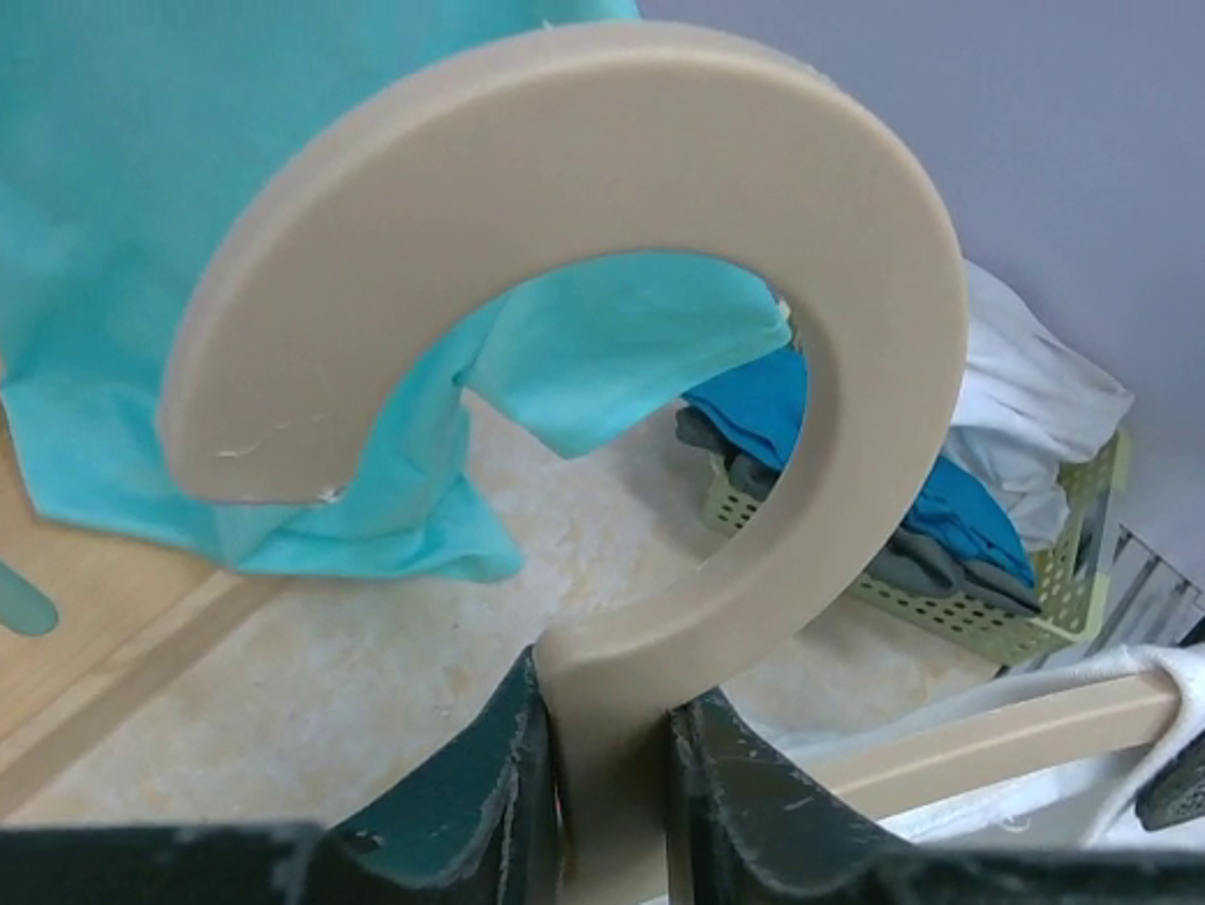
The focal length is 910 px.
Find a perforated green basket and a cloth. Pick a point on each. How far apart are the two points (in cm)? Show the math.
Perforated green basket: pixel (1069, 568), depth ≈ 68.5 cm
Cloth: pixel (1039, 410), depth ≈ 67.5 cm
Difference in the image plane ≈ 12.1 cm
Depth difference = 68.5 − 67.5 = 1.0 cm
Total distance = √(difference in the image plane² + depth difference²) = √(12.1² + 1.0²) = 12.1 cm
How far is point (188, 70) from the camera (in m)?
0.392
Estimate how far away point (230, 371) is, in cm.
8.7
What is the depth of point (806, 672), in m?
0.665
